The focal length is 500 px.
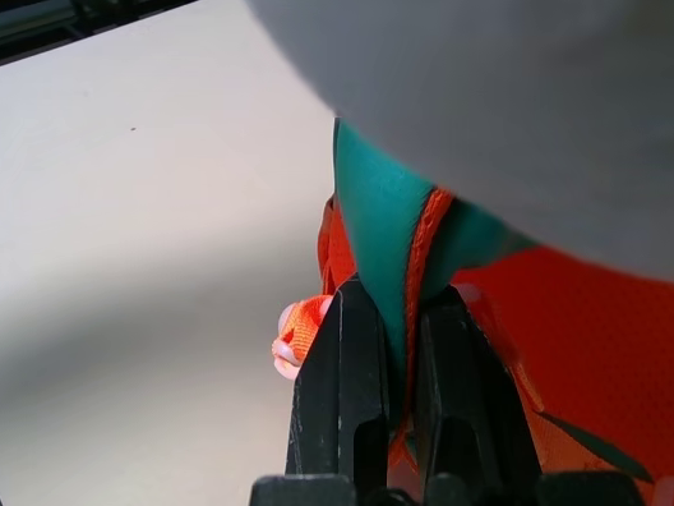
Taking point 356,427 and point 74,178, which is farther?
point 74,178

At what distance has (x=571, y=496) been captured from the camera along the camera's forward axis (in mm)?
59

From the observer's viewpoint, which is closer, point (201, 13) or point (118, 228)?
point (118, 228)

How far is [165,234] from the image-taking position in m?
0.39

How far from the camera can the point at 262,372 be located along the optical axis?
29.5 cm

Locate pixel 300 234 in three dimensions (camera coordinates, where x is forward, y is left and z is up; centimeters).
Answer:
(38.1, 2.7, 1.4)

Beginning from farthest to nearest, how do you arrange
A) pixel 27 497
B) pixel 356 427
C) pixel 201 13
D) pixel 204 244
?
pixel 201 13 > pixel 204 244 > pixel 27 497 > pixel 356 427

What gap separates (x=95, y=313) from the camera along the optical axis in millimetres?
337

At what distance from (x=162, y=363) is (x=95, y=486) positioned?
0.07 metres

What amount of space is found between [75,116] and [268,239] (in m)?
0.30

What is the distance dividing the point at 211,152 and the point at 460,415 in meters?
0.43

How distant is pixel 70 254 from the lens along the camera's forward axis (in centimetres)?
38.0

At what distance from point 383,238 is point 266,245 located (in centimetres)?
28.5

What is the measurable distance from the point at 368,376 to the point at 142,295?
0.962ft

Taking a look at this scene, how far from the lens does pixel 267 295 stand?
338 millimetres

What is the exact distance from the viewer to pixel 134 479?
255 mm

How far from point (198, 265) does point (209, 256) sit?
0.01 m

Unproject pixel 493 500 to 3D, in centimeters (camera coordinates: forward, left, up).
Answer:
(6.1, -1.9, -3.0)

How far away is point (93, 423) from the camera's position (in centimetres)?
27.9

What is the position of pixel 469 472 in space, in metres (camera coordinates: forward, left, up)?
(0.075, -0.020, -0.033)

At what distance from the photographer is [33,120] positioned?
53.4cm

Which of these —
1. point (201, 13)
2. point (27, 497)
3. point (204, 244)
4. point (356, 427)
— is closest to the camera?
point (356, 427)

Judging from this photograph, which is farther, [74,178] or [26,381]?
[74,178]
